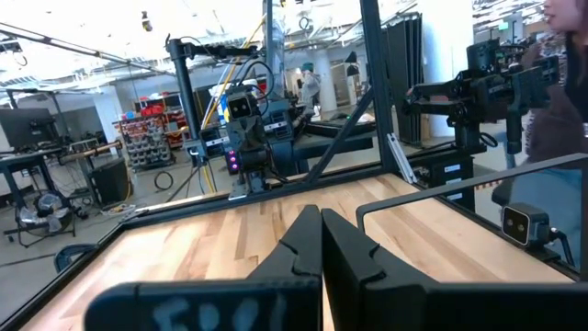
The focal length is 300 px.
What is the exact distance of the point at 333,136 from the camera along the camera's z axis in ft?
3.474

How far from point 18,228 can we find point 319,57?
4392 millimetres

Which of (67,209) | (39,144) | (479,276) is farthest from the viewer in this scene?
(67,209)

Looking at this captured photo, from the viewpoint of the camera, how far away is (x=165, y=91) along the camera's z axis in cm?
472.7

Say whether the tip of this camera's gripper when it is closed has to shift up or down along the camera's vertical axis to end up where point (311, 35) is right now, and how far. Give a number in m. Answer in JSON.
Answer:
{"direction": "up", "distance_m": 1.897}

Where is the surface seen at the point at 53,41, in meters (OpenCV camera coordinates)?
(-3.249, -1.689, 3.935)

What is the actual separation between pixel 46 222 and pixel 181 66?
377.0 centimetres

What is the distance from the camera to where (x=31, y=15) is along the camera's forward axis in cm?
376.7

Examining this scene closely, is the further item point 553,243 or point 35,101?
point 35,101

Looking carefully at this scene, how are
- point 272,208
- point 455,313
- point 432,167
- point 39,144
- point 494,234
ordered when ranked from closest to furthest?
1. point 455,313
2. point 494,234
3. point 272,208
4. point 432,167
5. point 39,144

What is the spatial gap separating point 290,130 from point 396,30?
283.7 cm

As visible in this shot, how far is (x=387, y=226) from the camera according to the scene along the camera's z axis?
454 millimetres

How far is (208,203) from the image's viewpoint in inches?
28.64

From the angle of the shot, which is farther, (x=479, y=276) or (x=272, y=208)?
(x=272, y=208)

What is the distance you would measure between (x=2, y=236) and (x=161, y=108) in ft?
8.690

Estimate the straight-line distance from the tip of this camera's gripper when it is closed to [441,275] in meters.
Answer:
0.286

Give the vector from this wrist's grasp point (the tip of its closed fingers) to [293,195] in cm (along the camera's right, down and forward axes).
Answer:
(-1.7, 4.2, 56.3)

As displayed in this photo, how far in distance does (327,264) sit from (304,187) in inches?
24.24

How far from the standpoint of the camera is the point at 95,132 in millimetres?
4548

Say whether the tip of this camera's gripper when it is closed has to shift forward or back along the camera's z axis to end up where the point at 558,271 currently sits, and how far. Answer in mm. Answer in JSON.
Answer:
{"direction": "forward", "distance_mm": 186}

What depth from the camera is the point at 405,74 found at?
326.5 centimetres

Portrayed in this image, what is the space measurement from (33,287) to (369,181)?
3094 millimetres

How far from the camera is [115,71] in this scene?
4480 mm

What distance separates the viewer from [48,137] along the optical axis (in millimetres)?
3494

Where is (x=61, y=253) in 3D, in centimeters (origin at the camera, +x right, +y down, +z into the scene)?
(-50.6, 18.3, 63.2)

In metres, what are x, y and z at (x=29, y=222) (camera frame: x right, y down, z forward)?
(-3.204, 0.646, 3.533)
